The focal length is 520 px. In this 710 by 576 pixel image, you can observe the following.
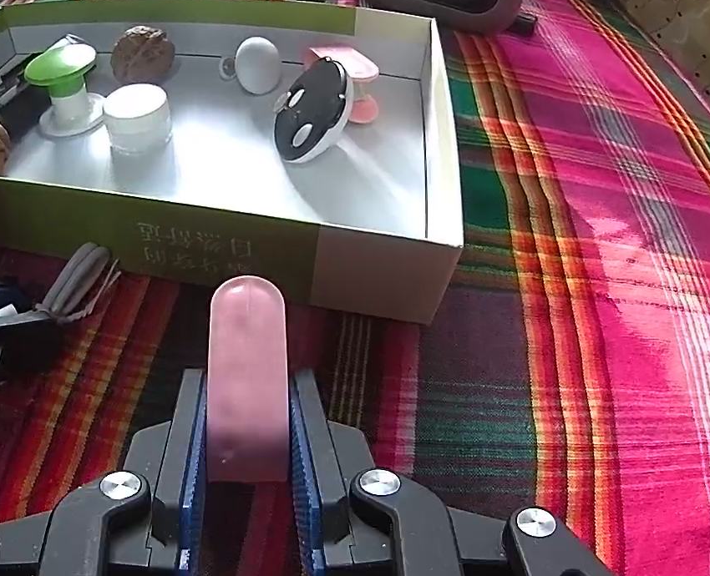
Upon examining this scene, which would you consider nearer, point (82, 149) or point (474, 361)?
point (474, 361)

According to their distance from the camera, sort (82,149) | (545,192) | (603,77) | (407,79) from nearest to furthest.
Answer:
(82,149) → (545,192) → (407,79) → (603,77)

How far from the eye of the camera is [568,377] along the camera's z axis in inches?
6.01

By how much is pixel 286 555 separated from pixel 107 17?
25.6 centimetres

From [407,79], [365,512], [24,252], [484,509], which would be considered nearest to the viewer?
[365,512]

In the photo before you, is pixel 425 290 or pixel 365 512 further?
pixel 425 290

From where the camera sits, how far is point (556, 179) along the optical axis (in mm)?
211

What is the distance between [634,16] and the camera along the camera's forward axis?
415 millimetres

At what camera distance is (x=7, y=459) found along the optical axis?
0.360 feet

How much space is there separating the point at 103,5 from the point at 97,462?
22.4 centimetres

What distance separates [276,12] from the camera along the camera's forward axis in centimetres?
21.7

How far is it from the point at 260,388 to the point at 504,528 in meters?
0.058

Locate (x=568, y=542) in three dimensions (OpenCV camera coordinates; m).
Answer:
(0.036, 0.040, 0.070)

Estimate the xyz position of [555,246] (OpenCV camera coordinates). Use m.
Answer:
(0.078, -0.014, 0.186)

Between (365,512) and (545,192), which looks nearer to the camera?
(365,512)

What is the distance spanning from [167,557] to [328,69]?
0.556ft

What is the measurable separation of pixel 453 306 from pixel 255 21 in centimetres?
16.4

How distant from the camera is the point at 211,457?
0.333 ft

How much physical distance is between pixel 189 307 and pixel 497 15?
25.1 centimetres

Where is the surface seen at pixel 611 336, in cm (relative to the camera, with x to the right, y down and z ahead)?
(9.1, 1.8, 16.4)

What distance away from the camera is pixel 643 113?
269 mm

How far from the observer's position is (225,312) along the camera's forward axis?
0.115 m

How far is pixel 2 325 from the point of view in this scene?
0.105 metres
